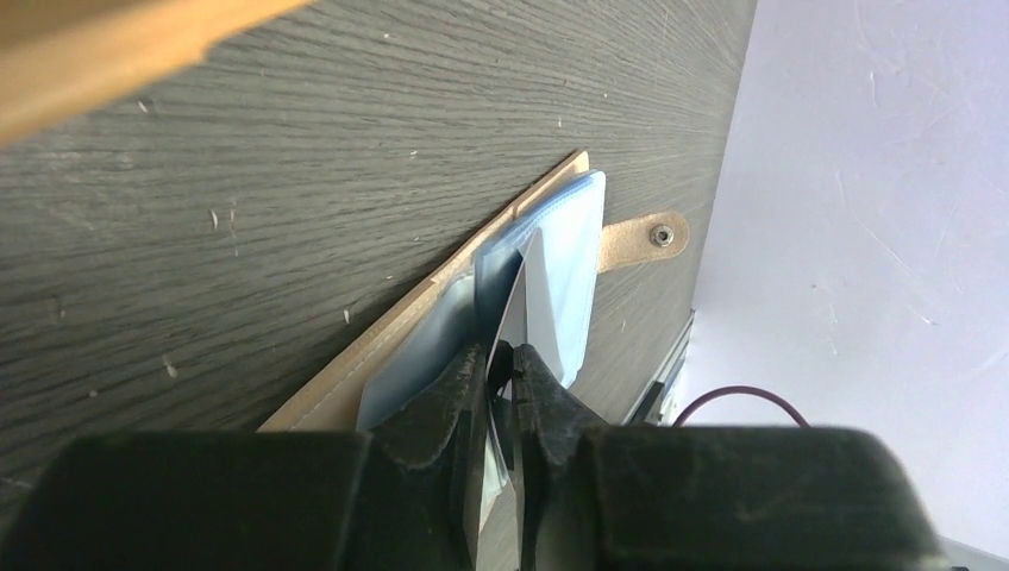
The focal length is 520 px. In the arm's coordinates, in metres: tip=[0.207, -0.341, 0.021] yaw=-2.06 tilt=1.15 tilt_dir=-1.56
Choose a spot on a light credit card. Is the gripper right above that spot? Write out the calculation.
Light credit card: at (546, 299)
Going straight down, the gripper lands at: (472, 344)
Gap right in the image ~ 0.035 m
Gap up in the image ~ 0.002 m
Image right, in the arm's axes = (cos(yaw), sin(yaw)) = (cos(-2.06), sin(-2.06)) = (-0.470, -0.883)
Image up, in the arm's axes = (-sin(yaw), cos(yaw)) = (0.883, -0.470)
Move = gap right * image right + gap up * image up = 0.035 * (-0.470, -0.883) + 0.002 * (0.883, -0.470) = (-0.015, -0.032) m
Target = tip + move = (0.207, -0.341) + (-0.015, -0.032) = (0.192, -0.373) m
Distance to move = sqrt((-0.015)**2 + (-0.032)**2) = 0.035 m
Lined up (within 0.02 m)? 0.035 >= 0.02, so no
